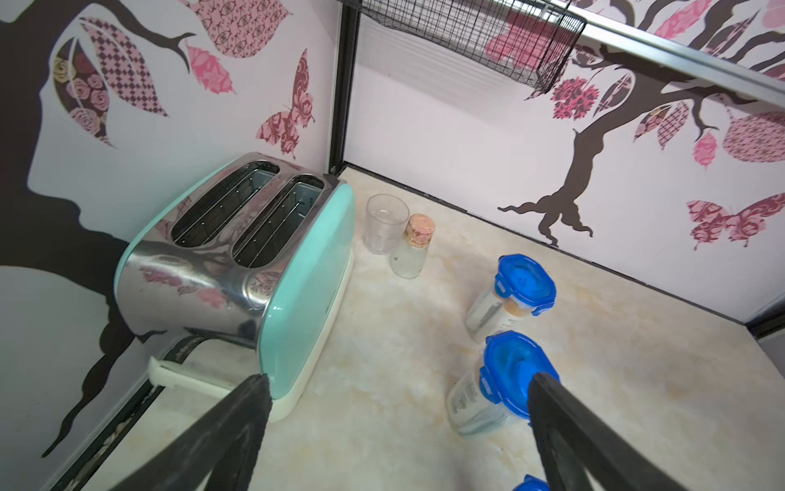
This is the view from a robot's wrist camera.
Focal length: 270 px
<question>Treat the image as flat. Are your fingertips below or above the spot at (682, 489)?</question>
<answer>Above.</answer>
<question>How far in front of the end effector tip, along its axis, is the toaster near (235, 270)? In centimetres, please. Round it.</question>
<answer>Approximately 14 centimetres.</answer>
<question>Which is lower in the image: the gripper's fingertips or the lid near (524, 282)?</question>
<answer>The gripper's fingertips.</answer>
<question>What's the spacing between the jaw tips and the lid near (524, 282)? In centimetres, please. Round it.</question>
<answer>Approximately 35 centimetres.</answer>
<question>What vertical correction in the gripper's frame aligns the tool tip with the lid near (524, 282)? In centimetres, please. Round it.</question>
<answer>14 centimetres down.</answer>
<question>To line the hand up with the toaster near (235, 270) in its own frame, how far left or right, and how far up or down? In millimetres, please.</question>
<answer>144 millimetres to the left, 49 millimetres down.</answer>
